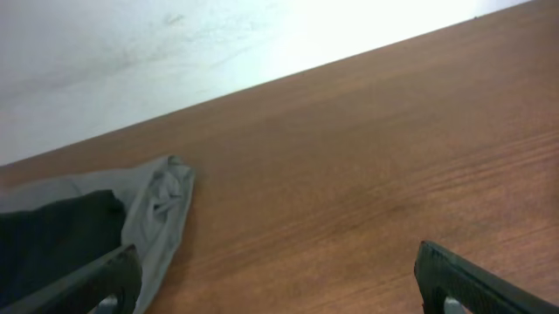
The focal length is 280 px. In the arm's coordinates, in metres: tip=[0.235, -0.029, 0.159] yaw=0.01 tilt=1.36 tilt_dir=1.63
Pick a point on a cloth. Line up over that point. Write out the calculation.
Cloth: pixel (53, 241)
Going straight down, the gripper lands: below the picture
Gap right in the picture ≈ -0.250 m
Gap up in the picture ≈ 0.110 m
Picture right, in the arm's axes = (cos(yaw), sin(yaw)) = (cos(0.01), sin(0.01)) = (1.000, 0.010)
Picture up, in the arm's axes = (-sin(yaw), cos(yaw)) = (-0.010, 1.000)
Move = gap right × picture right + gap up × picture up = -0.250 × (1.000, 0.010) + 0.110 × (-0.010, 1.000) = (-0.251, 0.107) m
Goal = tip + move = (0.235, -0.029) + (-0.251, 0.107) = (-0.016, 0.078) m
Length of the move = √((-0.251)² + 0.107²) = 0.273 m
Lined up before the move (within 0.02 m)? 0.273 ≥ 0.02, so no
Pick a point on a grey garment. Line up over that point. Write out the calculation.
Grey garment: pixel (150, 187)
Going straight down, the gripper lands: below the picture
Gap right in the picture ≈ -0.181 m
Gap up in the picture ≈ 0.185 m
Picture right, in the arm's axes = (cos(yaw), sin(yaw)) = (cos(0.01), sin(0.01)) = (1.000, 0.010)
Picture up, in the arm's axes = (-sin(yaw), cos(yaw)) = (-0.010, 1.000)
Move = gap right × picture right + gap up × picture up = -0.181 × (1.000, 0.010) + 0.185 × (-0.010, 1.000) = (-0.183, 0.183) m
Goal = tip + move = (0.235, -0.029) + (-0.183, 0.183) = (0.052, 0.154) m
Length of the move = √((-0.183)² + 0.183²) = 0.259 m
Lined up before the move (within 0.02 m)? 0.259 ≥ 0.02, so no
